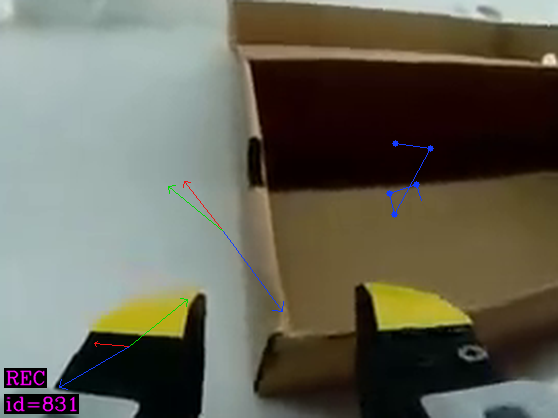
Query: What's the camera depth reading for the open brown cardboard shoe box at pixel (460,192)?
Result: 29.6 cm
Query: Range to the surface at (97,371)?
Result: 7.9 cm
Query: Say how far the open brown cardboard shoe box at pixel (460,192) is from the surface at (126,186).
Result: 23.0 cm
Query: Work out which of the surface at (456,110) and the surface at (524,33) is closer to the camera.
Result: The surface at (456,110)
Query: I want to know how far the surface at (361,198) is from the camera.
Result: 28.7 cm
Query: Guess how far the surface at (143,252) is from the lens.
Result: 24.8 cm
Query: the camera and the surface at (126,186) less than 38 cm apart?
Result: Yes
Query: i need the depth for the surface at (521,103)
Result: 27.3 cm
